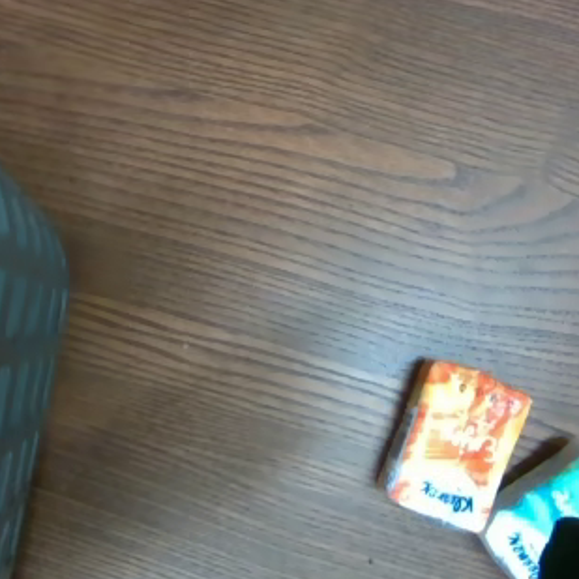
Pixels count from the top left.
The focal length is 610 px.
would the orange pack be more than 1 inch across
yes
